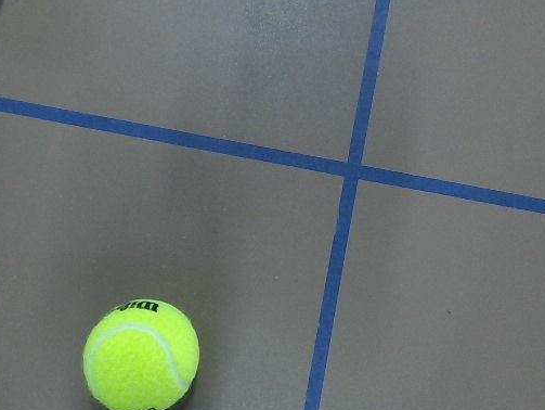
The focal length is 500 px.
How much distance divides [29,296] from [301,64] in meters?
0.252

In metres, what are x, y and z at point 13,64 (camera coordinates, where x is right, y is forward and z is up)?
(-0.187, 0.348, 0.101)

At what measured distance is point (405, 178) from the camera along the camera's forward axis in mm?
359

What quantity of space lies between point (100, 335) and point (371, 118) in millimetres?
231

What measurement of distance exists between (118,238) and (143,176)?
4.7cm

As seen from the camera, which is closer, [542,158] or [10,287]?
[10,287]

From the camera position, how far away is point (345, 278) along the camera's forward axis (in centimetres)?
35.3

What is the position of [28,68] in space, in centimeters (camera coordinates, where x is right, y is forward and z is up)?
(-17.6, 34.9, 9.8)

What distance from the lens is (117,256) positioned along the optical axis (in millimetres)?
346

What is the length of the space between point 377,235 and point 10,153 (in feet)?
0.874

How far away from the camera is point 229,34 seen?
0.358 meters

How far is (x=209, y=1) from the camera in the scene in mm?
359

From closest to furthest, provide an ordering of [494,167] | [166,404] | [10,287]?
[166,404] < [10,287] < [494,167]

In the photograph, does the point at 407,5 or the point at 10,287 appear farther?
the point at 407,5

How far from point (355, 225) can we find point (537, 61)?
179 millimetres

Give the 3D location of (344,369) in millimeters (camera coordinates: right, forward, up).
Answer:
(49, 350, -112)

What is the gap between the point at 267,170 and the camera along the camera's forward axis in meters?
0.354

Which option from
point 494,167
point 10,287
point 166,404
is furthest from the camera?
point 494,167

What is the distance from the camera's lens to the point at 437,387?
0.353 meters

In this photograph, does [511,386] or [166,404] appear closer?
[166,404]

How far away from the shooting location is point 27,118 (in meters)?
0.347

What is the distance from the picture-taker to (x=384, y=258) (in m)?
0.355

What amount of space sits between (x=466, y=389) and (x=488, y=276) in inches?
3.12
